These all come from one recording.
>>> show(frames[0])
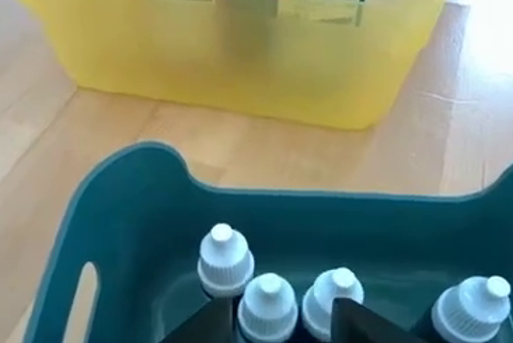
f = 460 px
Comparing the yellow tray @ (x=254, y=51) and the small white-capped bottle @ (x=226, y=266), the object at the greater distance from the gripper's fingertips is the yellow tray.
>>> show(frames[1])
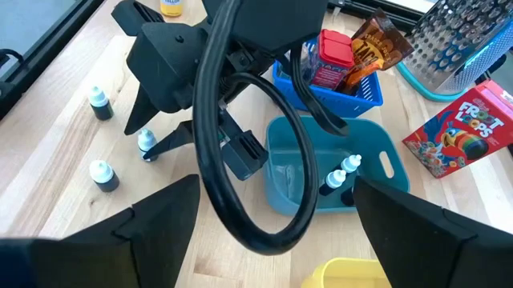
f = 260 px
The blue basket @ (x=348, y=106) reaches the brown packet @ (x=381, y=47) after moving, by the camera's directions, 4.0 centimeters to the right, 7.6 centimeters up and 1.5 centimeters back.
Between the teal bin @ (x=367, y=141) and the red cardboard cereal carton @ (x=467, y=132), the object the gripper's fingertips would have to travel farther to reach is the red cardboard cereal carton.
